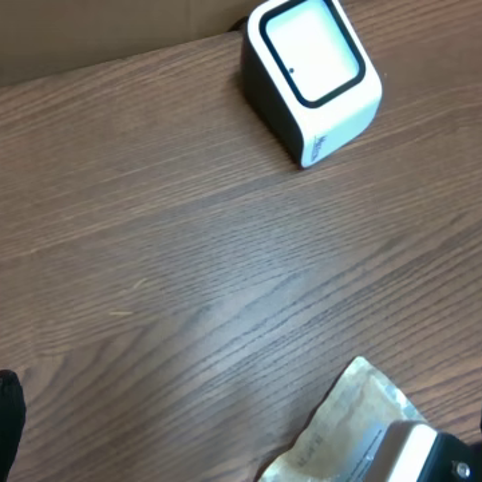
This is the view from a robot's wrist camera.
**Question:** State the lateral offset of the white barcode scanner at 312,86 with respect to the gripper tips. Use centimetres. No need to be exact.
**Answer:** right: 5 centimetres

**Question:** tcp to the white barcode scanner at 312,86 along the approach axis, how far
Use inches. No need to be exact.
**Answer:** around 12 inches

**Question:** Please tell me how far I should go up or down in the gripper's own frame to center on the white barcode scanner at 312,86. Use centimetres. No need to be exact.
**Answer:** up: 3 centimetres

